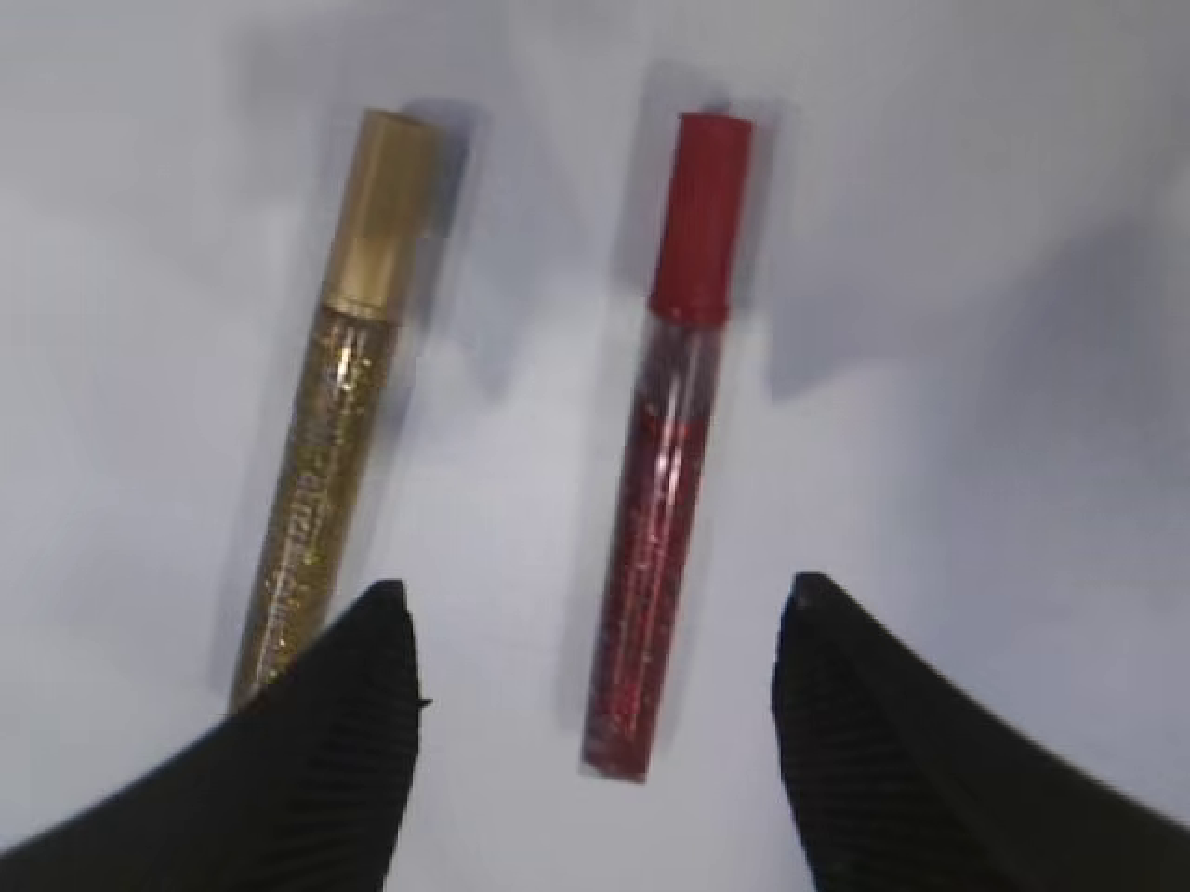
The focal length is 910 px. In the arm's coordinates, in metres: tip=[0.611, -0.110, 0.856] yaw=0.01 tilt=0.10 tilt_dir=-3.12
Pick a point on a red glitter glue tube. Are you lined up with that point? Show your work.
Red glitter glue tube: pixel (659, 458)
Going straight down, the gripper lands at: (613, 430)
Offset right in the image ≈ 0.008 m
Offset up in the image ≈ 0.000 m
Image right, in the arm's axes = (cos(yaw), sin(yaw)) = (cos(0.01), sin(0.01)) = (1.000, 0.010)
Image up, in the arm's axes = (-sin(yaw), cos(yaw)) = (-0.010, 1.000)
Move = offset right · image right + offset up · image up = 0.008 · (1.000, 0.010) + 0.000 · (-0.010, 1.000) = (0.008, 0.000) m
Goal = tip + move = (0.611, -0.110) + (0.008, 0.000) = (0.619, -0.110) m
Distance to move = √(0.008² + 0.000²) = 0.008 m
Lined up (within 0.02 m)? 0.008 < 0.02, so yes
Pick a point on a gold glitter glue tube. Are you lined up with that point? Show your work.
Gold glitter glue tube: pixel (335, 419)
Going straight down, the gripper lands at: (613, 430)
Offset right in the image ≈ -0.049 m
Offset up in the image ≈ 0.005 m
Image right, in the arm's axes = (cos(yaw), sin(yaw)) = (cos(0.01), sin(0.01)) = (1.000, 0.010)
Image up, in the arm's axes = (-sin(yaw), cos(yaw)) = (-0.010, 1.000)
Move = offset right · image right + offset up · image up = -0.049 · (1.000, 0.010) + 0.005 · (-0.010, 1.000) = (-0.049, 0.005) m
Goal = tip + move = (0.611, -0.110) + (-0.049, 0.005) = (0.562, -0.105) m
Distance to move = √((-0.049)² + 0.005²) = 0.049 m
Lined up (within 0.02 m)? 0.049 ≥ 0.02, so no
